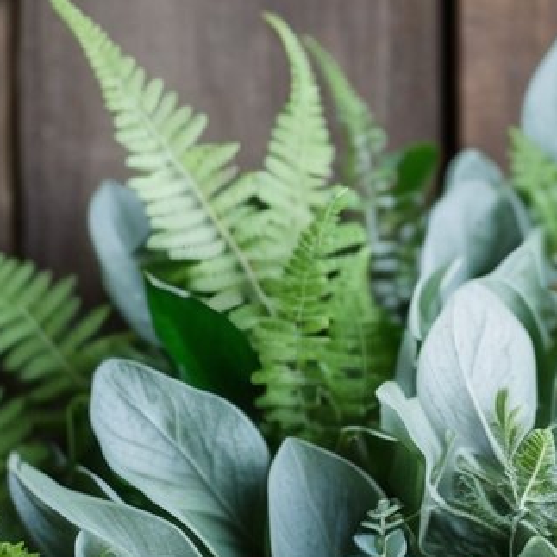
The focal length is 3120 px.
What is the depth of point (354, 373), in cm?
106.4
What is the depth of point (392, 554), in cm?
99.2
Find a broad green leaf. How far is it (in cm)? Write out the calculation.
Location: (185, 456)
Edges: (99, 364), (261, 537)
Size in the image = √((261 − 99)² + (537 − 364)²) = 237 px
Physical size ≈ 7.8 cm
Depth = focal length × physical size / size in the image = 3120 × 7.8 / 237 = 102.7 cm
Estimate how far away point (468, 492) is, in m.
1.017
